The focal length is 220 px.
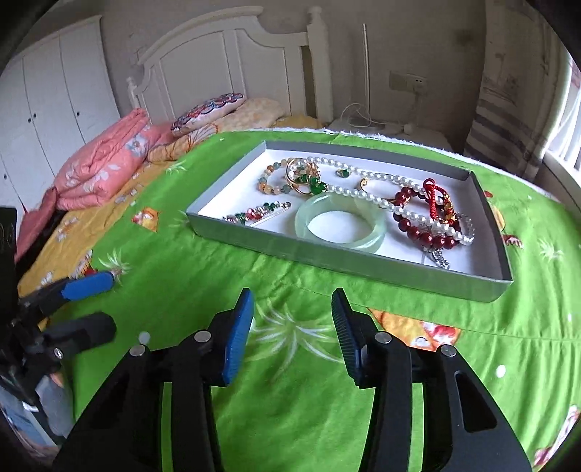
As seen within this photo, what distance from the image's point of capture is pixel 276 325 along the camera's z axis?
0.146 metres

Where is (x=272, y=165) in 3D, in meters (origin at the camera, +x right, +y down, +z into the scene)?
(-0.027, -0.100, 0.286)

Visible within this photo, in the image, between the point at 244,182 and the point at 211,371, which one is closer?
the point at 211,371

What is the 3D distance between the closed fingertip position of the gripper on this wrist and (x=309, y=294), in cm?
3.3

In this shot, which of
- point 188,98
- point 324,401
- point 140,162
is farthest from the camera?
point 188,98

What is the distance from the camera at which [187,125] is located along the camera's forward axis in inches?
30.22

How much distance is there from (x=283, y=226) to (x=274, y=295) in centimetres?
7.3

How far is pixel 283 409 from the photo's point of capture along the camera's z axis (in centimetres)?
10.5

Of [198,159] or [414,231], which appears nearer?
[414,231]

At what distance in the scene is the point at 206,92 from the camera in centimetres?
101.5

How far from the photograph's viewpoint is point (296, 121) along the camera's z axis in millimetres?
871

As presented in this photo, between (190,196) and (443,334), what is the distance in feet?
1.034

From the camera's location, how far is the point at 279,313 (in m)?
0.152

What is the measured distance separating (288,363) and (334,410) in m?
0.043

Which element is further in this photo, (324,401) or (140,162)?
(140,162)

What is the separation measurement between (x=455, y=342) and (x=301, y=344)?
0.111 meters

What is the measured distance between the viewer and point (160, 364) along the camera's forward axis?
60 millimetres

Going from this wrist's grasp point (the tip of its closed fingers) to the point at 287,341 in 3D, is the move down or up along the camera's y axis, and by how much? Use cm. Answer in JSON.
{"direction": "down", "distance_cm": 3.0}

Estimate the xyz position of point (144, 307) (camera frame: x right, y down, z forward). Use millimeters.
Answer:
(-133, 61, 164)

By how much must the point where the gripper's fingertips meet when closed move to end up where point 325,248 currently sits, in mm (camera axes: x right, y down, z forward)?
(22, -31, 25)

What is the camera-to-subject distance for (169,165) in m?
0.814

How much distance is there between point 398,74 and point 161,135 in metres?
1.200

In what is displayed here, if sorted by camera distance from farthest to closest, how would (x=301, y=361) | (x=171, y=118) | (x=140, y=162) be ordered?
(x=171, y=118), (x=140, y=162), (x=301, y=361)

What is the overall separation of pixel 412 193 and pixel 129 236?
1.097 ft

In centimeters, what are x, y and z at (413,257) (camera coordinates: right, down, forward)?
(10.1, 1.4, 16.8)

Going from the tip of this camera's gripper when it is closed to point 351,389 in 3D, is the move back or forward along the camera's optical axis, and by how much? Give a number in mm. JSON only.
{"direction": "back", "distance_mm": 19}

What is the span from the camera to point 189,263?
0.639ft
